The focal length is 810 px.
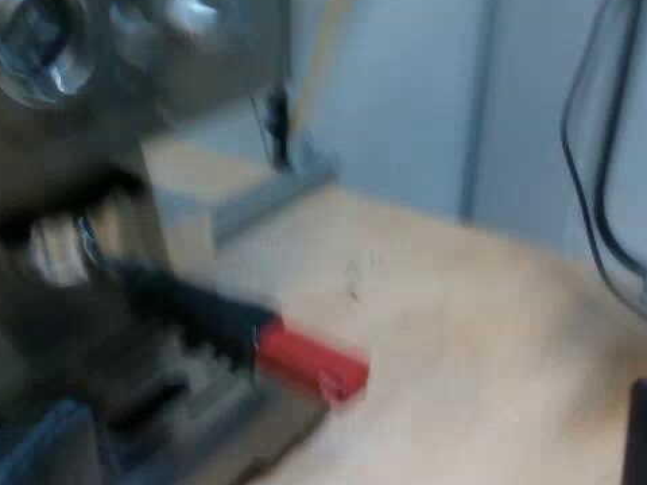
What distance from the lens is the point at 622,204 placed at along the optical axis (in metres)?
1.380

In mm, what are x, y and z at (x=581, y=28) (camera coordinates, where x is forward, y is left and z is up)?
(1214, -379, 314)

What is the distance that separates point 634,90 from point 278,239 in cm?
79.2

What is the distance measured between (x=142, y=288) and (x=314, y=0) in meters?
1.066

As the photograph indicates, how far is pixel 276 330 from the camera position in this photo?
1.118 ft

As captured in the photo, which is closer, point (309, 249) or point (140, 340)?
point (140, 340)

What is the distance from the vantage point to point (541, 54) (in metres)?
1.260

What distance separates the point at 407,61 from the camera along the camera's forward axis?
1341 mm

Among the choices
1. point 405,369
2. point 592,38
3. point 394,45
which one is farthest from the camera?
point 394,45

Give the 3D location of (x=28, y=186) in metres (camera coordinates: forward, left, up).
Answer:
(0.299, 0.106, 0.020)

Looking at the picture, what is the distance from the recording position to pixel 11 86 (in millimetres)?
282

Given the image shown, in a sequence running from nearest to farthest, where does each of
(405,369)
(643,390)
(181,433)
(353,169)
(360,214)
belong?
(643,390) < (181,433) < (405,369) < (360,214) < (353,169)

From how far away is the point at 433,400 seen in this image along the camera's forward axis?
1.746ft

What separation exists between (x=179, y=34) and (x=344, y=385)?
6.29 inches

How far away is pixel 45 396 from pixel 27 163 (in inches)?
7.75

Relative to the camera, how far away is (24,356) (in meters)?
0.466

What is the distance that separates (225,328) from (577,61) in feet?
3.388

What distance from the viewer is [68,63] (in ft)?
0.990

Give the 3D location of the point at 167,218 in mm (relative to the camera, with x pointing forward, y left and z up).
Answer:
(591, 112, 17)

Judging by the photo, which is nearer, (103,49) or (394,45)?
(103,49)

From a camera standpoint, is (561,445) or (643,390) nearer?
(643,390)

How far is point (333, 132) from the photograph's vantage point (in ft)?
4.797

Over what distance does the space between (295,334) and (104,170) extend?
0.412 ft
